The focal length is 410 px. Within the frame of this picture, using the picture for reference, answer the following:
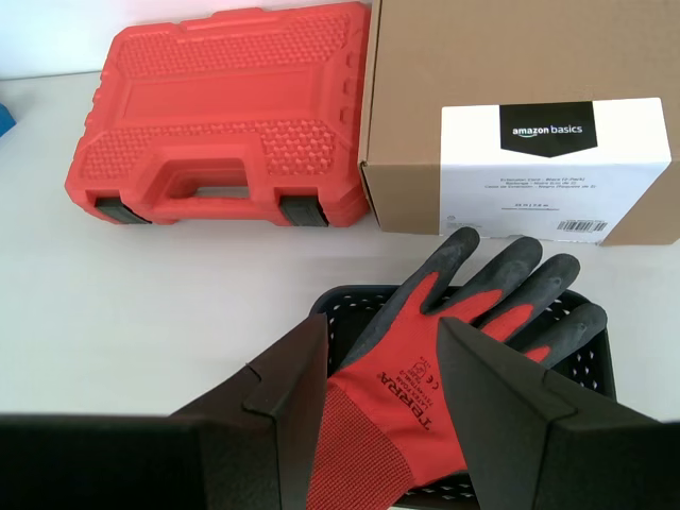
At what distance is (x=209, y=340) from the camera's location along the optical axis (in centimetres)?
35.6

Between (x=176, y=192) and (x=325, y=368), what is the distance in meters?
0.33

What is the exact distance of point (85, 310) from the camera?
15.42 inches

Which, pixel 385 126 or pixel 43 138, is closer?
pixel 385 126

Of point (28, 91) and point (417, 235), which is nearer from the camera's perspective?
point (417, 235)

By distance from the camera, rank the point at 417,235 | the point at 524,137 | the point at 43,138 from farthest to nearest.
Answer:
the point at 43,138
the point at 417,235
the point at 524,137

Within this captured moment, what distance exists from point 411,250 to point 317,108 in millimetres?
138

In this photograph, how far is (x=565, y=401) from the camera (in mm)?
62

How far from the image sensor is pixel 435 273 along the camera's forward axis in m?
0.25

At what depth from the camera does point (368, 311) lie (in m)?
0.31

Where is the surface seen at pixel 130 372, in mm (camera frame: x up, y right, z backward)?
(-102, -191, -362)

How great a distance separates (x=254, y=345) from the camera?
346 mm

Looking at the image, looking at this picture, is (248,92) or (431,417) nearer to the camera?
(431,417)

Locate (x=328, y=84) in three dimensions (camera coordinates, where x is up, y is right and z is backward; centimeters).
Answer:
(14.0, -1.4, -33.2)

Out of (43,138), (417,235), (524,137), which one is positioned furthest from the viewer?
(43,138)

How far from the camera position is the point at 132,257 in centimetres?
40.0

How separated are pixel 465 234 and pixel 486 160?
46 millimetres

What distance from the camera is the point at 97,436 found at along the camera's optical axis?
0.03 meters

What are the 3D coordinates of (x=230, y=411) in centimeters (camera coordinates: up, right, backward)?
(-2.2, -1.6, -5.8)

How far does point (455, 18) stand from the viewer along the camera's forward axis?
0.898 feet

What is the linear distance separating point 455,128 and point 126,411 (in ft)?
1.13

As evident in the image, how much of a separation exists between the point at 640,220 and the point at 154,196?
37.3cm

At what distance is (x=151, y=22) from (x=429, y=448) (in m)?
0.47
